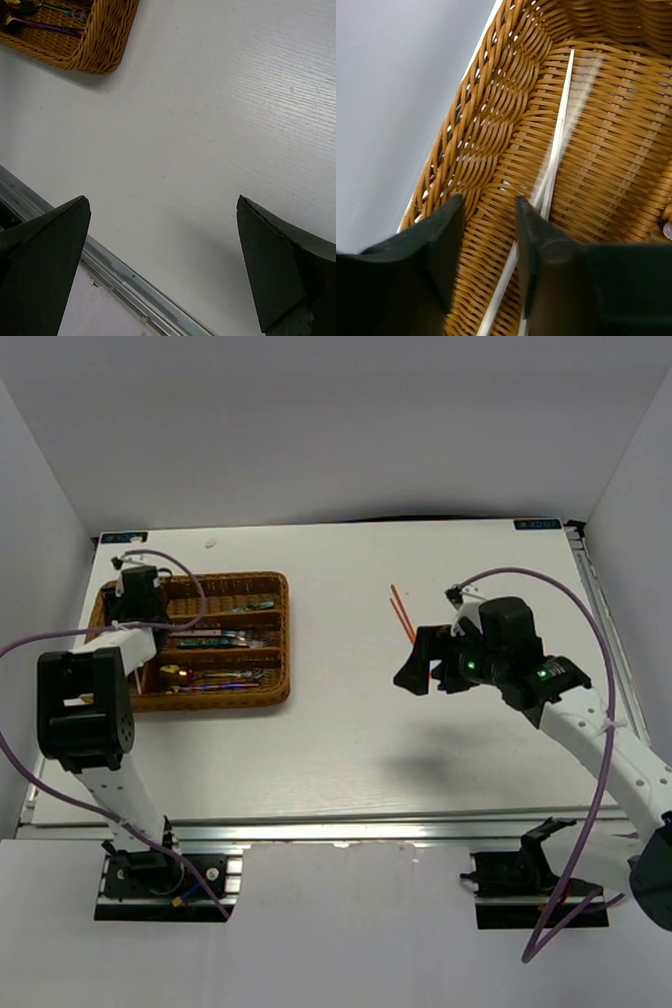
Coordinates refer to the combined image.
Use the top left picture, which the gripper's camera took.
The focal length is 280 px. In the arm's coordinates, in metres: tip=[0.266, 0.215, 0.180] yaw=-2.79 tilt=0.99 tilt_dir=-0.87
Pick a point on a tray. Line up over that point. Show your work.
Tray: at (101, 42)
Where the gripper would land: (240, 189)
Gap right in the picture ≈ -0.157 m
Gap up in the picture ≈ 0.175 m
Picture right, in the arm's axes = (cos(yaw), sin(yaw)) = (cos(-2.79), sin(-2.79)) = (-0.939, -0.344)
Picture up, in the arm's axes = (-sin(yaw), cos(yaw)) = (0.344, -0.939)
Move = gap right × picture right + gap up × picture up = -0.157 × (-0.939, -0.344) + 0.175 × (0.344, -0.939) = (0.208, -0.110) m
New position = tip + move = (0.266, 0.215) + (0.208, -0.110) = (0.474, 0.105) m
Distance to move = √(0.208² + (-0.110)²) = 0.235 m
Lined up to begin with (within 0.02 m)? 0.235 ≥ 0.02, so no
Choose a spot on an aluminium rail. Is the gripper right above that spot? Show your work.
Aluminium rail: at (34, 203)
Where the gripper would land: (240, 189)
Gap right in the picture ≈ -0.346 m
Gap up in the picture ≈ -0.035 m
Picture right, in the arm's axes = (cos(yaw), sin(yaw)) = (cos(-2.79), sin(-2.79)) = (-0.939, -0.344)
Picture up, in the arm's axes = (-sin(yaw), cos(yaw)) = (0.344, -0.939)
Move = gap right × picture right + gap up × picture up = -0.346 × (-0.939, -0.344) + (-0.035) × (0.344, -0.939) = (0.313, 0.152) m
New position = tip + move = (0.266, 0.215) + (0.313, 0.152) = (0.579, 0.367) m
Distance to move = √(0.313² + 0.152²) = 0.348 m
Lined up (within 0.02 m)? 0.348 ≥ 0.02, so no
